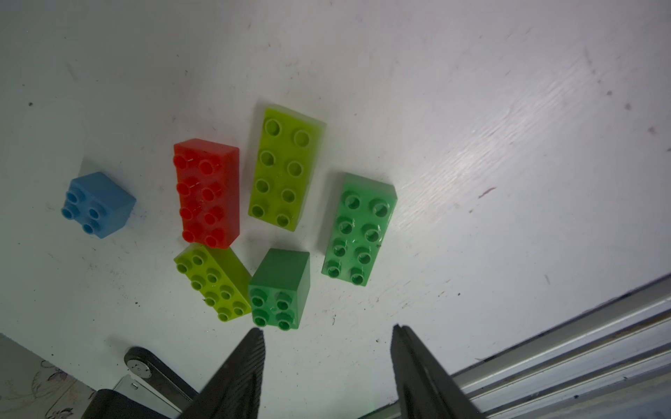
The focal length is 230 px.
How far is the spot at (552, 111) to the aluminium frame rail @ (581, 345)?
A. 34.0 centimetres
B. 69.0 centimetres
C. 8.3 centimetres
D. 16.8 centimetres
D

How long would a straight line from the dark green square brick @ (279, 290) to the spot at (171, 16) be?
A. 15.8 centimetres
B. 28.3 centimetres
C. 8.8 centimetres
A

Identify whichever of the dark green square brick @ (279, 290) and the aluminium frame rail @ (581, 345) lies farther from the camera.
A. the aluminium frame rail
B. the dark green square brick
A

